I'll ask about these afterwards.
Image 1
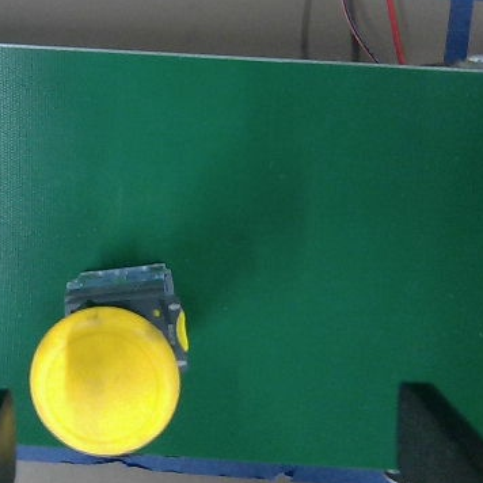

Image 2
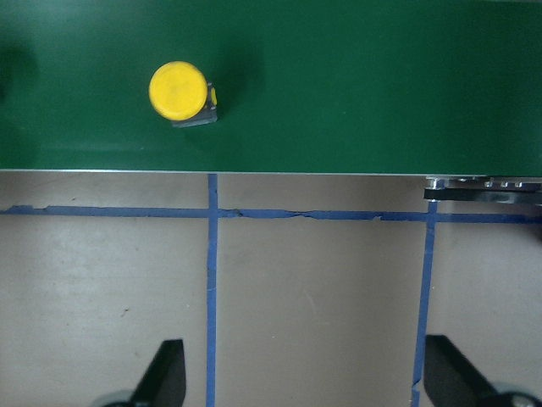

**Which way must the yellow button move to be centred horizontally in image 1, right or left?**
right

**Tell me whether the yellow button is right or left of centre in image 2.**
left

